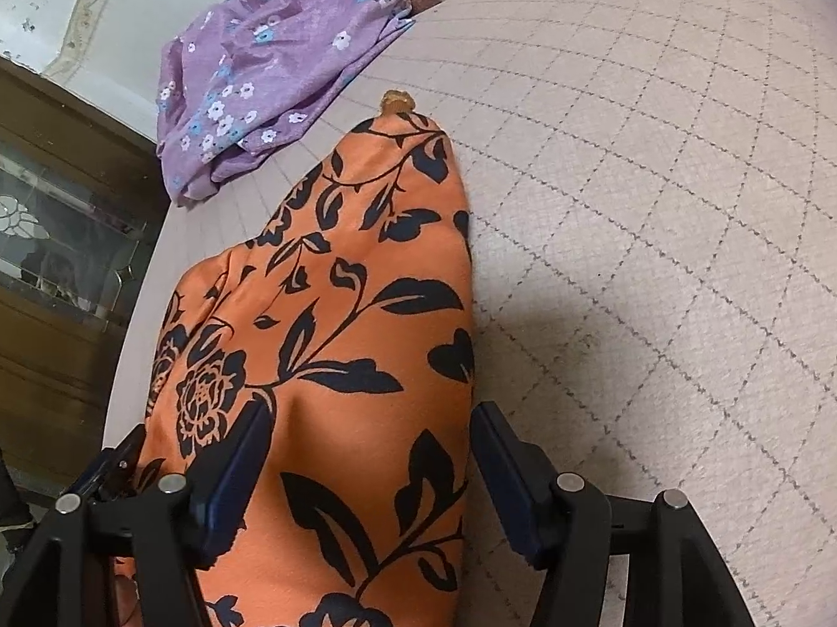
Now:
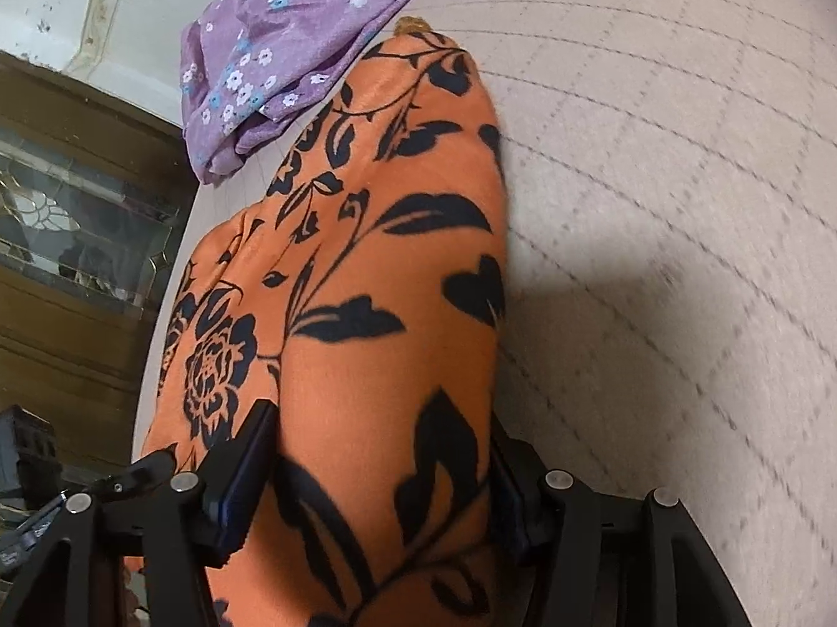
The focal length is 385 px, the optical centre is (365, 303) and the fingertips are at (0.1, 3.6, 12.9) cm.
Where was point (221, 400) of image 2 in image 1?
[214, 423]
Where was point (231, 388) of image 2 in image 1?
[222, 413]
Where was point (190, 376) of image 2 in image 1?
[182, 400]
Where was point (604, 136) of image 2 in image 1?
[550, 218]
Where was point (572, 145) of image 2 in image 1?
[522, 224]
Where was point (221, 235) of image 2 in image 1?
[207, 271]
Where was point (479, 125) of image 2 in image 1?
[453, 212]
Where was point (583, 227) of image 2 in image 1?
[524, 297]
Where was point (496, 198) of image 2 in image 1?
[466, 280]
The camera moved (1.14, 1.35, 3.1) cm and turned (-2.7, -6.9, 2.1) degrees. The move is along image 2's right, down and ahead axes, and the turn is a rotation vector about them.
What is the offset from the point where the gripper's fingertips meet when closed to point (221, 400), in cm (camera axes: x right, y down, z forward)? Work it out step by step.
Match in image 1: (214, 423)
Lens distortion: too large to triangulate
Depth ≈ 15.5 cm
Right of the camera ≈ -6.3 cm
Down from the camera ≈ 4.2 cm
Offset = (right, down, depth) − fingertips = (-6.3, 4.2, 15.5) − (0.1, 3.6, 12.9) = (-6.4, 0.6, 2.6) cm
Between the fingers? no
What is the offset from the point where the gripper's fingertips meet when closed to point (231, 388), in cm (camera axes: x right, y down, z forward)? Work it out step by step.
Match in image 1: (222, 413)
Lens distortion: small
Corrected for the turn = (222, 413) rotated by (2.7, 6.9, -2.1) degrees = (278, 394)
Disparity in x = 278 − 231 = 47 px
Pixels from centre = 278 − 365 = -87 px
Depth = (focal length × move right − pixels from centre × move ahead) / disparity = (385 × 1.14 − (-87) × 3.1) / 47 = (438.9 − (-269.7)) / 47 = 708.6 / 47 = 15.1 cm
Right of the camera ≈ -5.6 cm
Down from the camera ≈ 3.6 cm
Offset = (right, down, depth) − fingertips = (-5.6, 3.6, 15.1) − (0.1, 3.6, 12.9) = (-5.7, 0.0, 2.2) cm
Between the fingers? no
